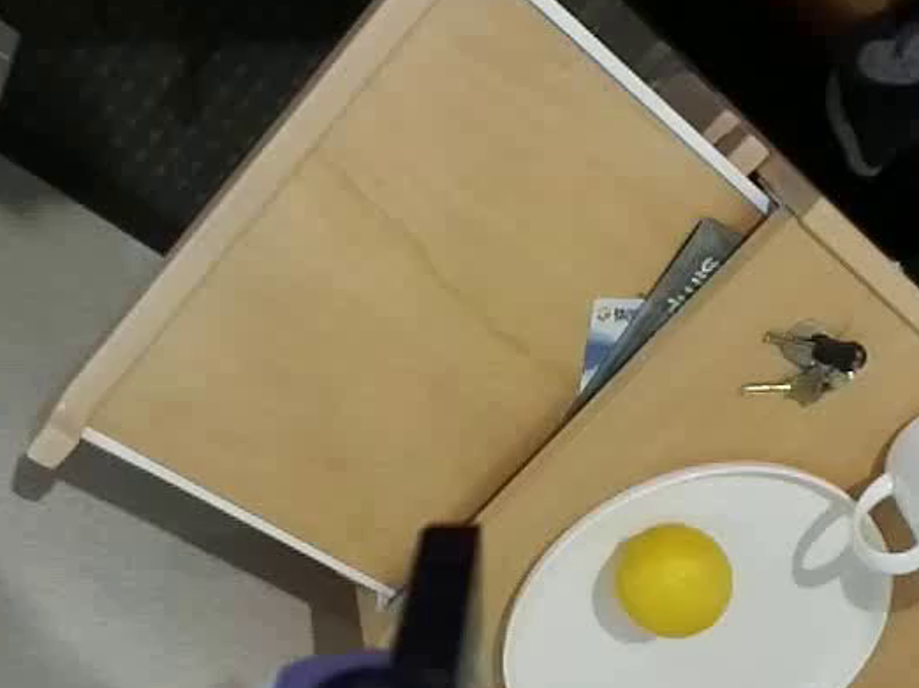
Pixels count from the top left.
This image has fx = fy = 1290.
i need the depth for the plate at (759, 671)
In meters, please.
0.882

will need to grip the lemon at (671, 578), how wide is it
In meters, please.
0.074

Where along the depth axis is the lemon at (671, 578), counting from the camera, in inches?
30.7

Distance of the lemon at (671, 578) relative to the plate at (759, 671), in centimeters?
14.3

